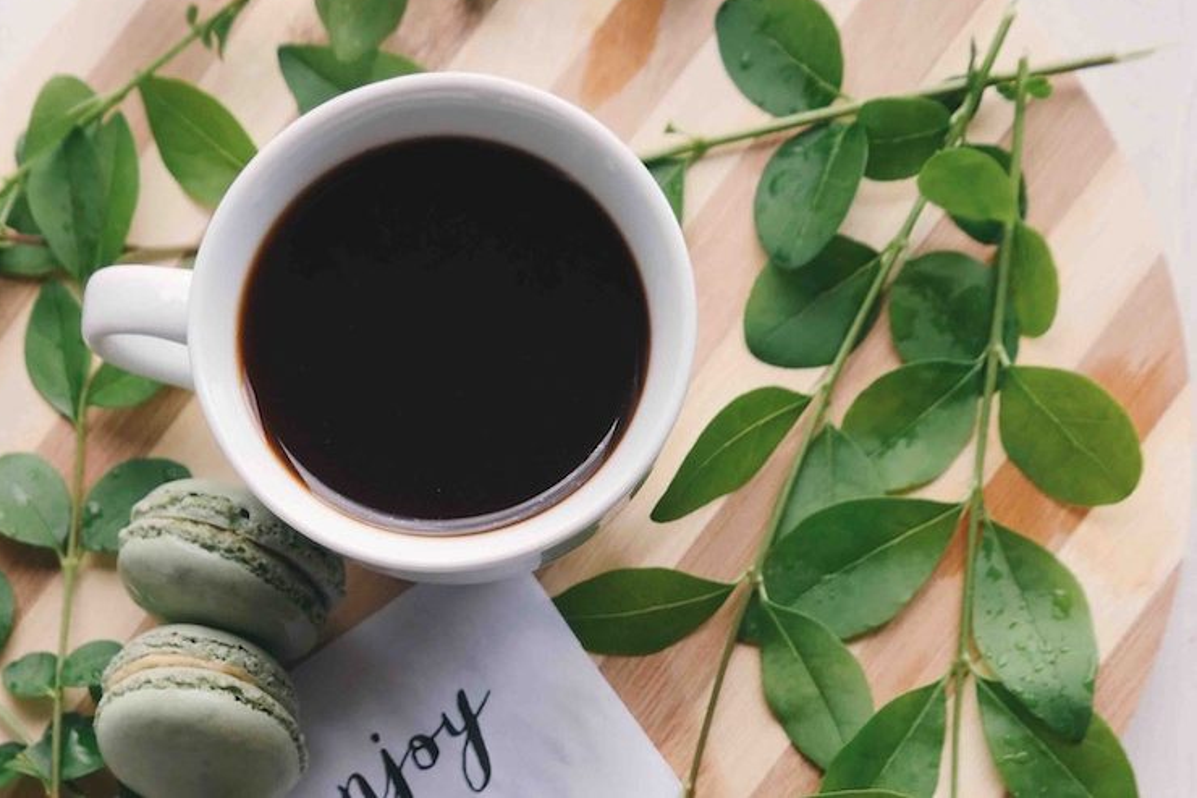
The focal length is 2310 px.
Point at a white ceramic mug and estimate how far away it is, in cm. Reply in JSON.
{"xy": [269, 185], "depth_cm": 42.8}
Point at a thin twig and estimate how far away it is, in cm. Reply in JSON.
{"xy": [850, 107], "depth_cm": 46.8}
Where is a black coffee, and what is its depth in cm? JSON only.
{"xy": [444, 329], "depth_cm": 44.0}
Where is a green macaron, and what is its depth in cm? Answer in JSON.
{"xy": [228, 565], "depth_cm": 44.4}
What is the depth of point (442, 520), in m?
0.437
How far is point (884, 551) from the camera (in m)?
0.460
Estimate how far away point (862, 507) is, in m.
0.457
